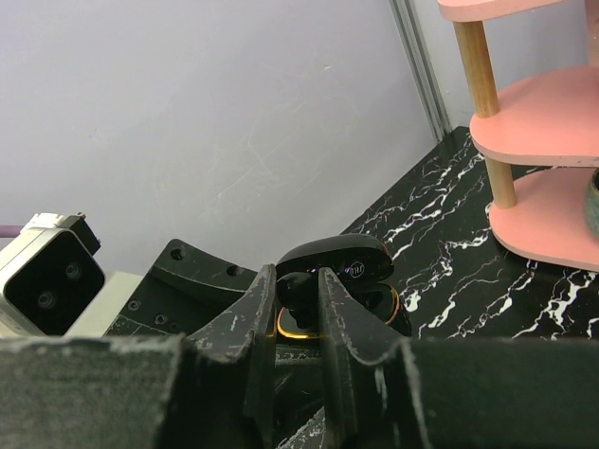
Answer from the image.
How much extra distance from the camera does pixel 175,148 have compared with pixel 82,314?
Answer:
16.2 inches
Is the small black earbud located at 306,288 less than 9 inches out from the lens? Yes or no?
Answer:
yes
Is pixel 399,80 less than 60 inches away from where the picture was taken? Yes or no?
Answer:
yes
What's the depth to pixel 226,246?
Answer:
27.5 inches
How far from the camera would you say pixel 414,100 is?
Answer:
31.4 inches
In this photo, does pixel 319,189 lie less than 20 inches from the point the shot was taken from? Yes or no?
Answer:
no
